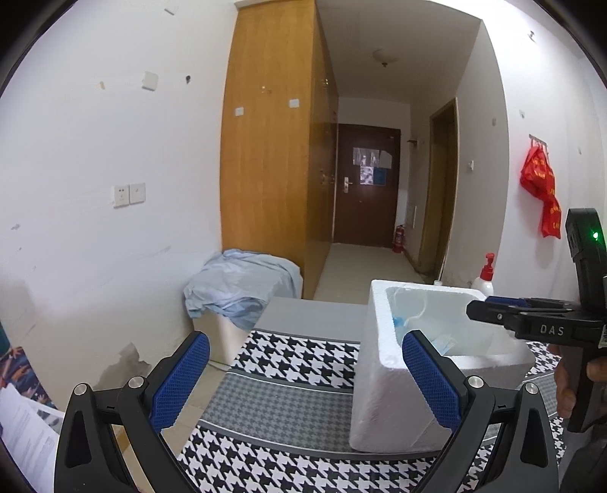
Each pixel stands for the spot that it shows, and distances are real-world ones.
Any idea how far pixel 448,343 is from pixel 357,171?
Roughly 145.6 in.
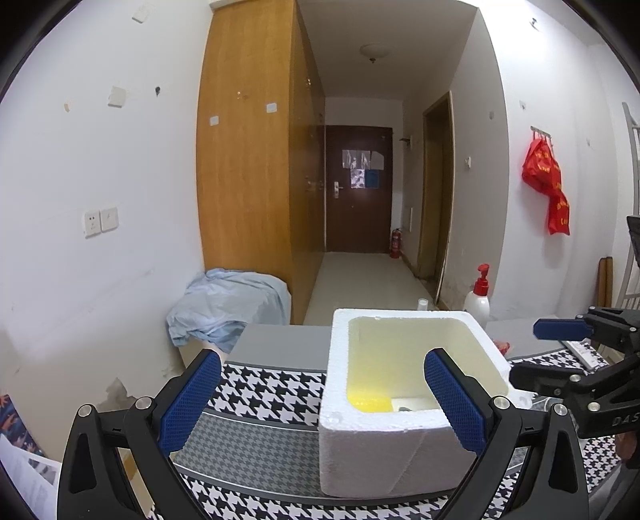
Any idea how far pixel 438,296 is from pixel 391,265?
Roughly 50.4 in.
